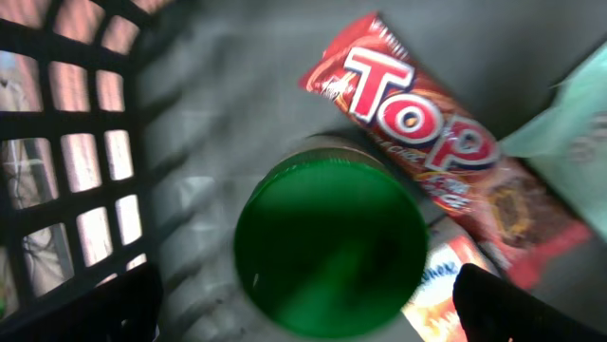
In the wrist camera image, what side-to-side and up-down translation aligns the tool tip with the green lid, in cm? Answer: 0.9 centimeters to the right and 1.1 centimeters up, roughly.
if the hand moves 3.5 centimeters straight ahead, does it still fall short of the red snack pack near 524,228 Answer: Yes
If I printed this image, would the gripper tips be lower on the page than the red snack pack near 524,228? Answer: Yes.
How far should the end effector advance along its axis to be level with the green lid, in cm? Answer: Around 0.7 centimeters forward.
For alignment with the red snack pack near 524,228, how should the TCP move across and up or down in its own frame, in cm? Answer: In the gripper's frame, pointing the fingers straight at the red snack pack near 524,228 calls for a shift of 12.1 centimeters to the right and 3.0 centimeters down.
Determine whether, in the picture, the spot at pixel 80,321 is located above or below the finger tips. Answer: In the picture, the spot at pixel 80,321 is below the finger tips.
